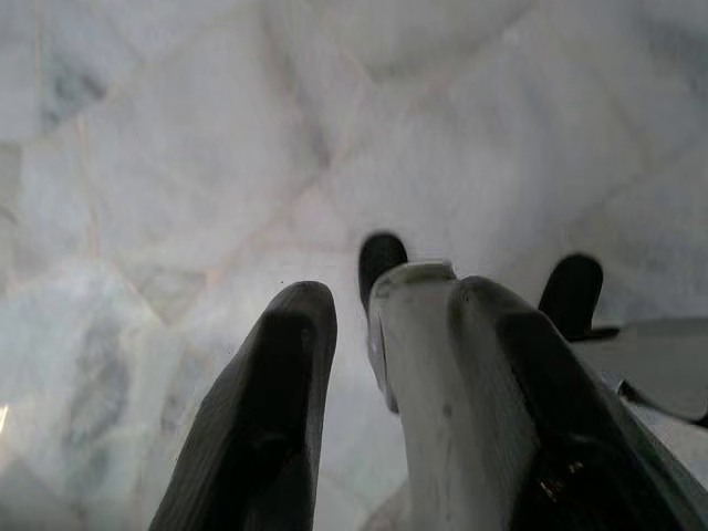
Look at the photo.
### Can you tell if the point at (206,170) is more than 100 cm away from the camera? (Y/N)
N

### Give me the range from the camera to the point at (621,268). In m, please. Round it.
approximately 0.65 m

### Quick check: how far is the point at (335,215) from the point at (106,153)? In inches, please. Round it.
approximately 14 in

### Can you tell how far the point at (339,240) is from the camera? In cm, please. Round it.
approximately 66 cm

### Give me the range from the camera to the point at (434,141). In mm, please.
approximately 645 mm

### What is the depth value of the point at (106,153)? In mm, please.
approximately 667 mm

